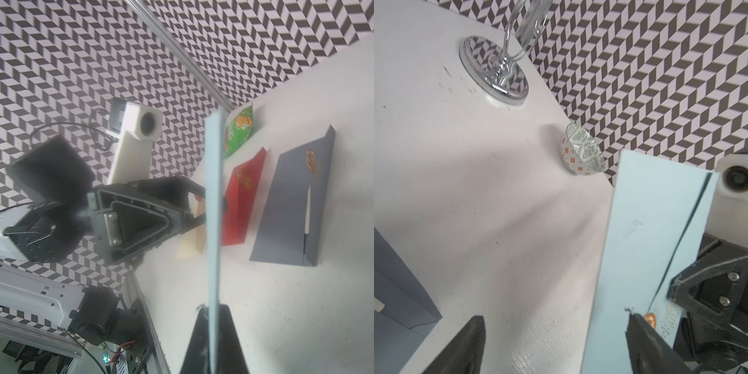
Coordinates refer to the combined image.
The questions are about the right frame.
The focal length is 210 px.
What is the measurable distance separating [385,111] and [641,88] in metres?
0.552

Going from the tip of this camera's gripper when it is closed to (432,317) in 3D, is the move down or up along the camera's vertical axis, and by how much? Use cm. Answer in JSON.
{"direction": "down", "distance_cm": 5.9}

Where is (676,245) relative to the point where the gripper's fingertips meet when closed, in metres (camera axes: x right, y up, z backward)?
(0.088, 0.017, -0.062)

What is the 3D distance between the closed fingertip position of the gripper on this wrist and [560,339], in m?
0.217

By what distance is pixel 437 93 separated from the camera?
0.320 metres

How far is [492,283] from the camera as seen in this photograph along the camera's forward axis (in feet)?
0.780

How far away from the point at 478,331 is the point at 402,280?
14.2cm

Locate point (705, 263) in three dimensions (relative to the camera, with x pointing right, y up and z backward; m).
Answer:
(0.110, -0.055, -0.166)

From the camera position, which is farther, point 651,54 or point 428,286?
point 651,54

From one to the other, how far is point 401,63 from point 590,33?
478 millimetres

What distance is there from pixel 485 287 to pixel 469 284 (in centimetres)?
1.9

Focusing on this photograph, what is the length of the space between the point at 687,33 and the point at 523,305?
2.008 feet

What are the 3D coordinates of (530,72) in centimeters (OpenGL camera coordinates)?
(-8.3, 28.8, -58.0)

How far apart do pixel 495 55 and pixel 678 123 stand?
452 millimetres

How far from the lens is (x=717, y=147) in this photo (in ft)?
1.740

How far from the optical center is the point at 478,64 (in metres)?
0.397

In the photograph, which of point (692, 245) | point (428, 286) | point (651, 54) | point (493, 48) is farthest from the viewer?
point (651, 54)

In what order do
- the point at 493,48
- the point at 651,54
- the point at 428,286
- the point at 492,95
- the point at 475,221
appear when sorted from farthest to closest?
the point at 651,54
the point at 493,48
the point at 492,95
the point at 475,221
the point at 428,286

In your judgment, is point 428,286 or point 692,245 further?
point 428,286

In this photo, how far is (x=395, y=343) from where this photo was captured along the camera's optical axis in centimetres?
15.7

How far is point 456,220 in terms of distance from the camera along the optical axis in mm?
244

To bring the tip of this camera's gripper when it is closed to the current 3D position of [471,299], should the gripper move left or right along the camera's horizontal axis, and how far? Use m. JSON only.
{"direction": "left", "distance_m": 0.090}

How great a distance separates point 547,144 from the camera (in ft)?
1.529

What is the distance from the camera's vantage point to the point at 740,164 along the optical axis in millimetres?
179

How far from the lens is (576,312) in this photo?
0.997 feet

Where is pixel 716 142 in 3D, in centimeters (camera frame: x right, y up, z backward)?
(36.4, 9.8, -52.9)

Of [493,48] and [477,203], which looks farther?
[493,48]
